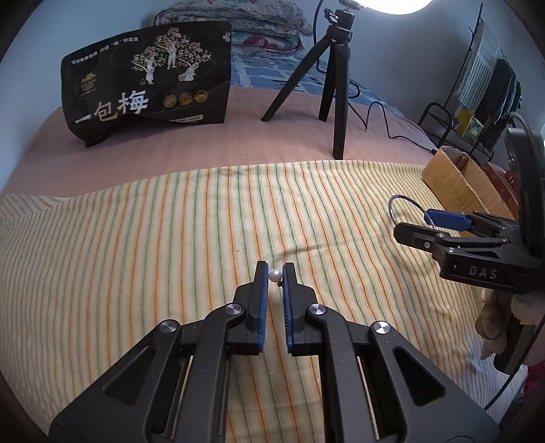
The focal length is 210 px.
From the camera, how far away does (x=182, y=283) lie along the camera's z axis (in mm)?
125

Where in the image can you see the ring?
(404,204)

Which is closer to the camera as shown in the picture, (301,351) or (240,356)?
(301,351)

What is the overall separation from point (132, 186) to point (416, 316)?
0.919 ft

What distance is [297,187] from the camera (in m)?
0.202

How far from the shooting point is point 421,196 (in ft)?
0.798

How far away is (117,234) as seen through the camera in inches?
5.24

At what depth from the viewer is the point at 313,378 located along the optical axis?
0.326ft

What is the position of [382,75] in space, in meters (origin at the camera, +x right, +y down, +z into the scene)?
(0.929, -1.188, 1.316)

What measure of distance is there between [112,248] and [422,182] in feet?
1.305

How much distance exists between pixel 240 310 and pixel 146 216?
12.2 cm

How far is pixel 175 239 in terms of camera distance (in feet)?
0.471

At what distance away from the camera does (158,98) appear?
0.639ft

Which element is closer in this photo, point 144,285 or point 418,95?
point 144,285

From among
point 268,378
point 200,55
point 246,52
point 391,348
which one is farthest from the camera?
point 246,52

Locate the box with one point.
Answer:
(456,180)

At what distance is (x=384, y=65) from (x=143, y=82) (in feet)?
6.132

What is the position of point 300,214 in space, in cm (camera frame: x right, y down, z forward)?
(2.4, -0.1, 18.1)

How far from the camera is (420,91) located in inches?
55.21
